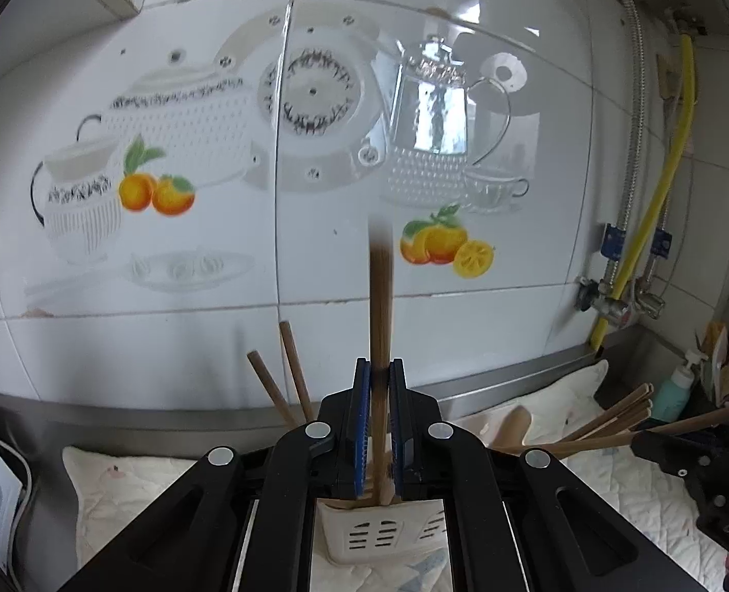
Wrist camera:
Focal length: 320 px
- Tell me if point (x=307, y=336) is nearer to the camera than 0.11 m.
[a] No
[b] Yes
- a
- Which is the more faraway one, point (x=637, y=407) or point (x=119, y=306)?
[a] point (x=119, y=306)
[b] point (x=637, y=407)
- a
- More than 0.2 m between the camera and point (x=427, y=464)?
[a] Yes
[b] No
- b
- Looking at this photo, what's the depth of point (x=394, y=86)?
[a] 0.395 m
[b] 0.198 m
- b
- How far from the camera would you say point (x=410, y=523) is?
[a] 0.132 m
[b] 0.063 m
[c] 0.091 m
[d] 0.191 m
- d
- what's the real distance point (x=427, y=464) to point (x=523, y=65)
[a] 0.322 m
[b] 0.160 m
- a
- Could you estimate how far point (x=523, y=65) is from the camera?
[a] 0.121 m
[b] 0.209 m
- b
